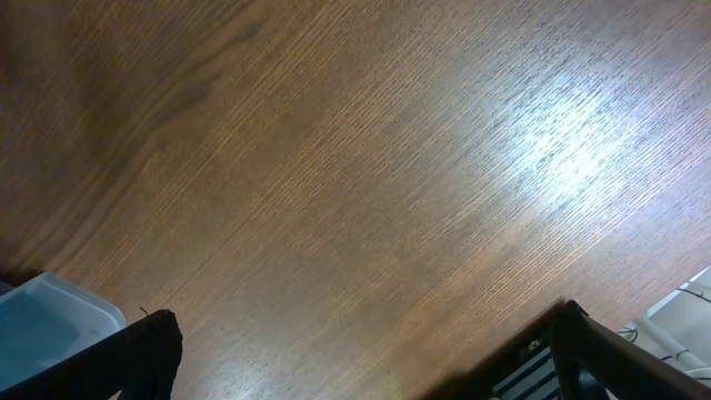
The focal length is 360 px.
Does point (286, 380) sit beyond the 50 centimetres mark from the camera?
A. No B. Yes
A
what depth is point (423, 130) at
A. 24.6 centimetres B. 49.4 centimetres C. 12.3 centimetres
A
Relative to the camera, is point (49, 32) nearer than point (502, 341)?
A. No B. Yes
B
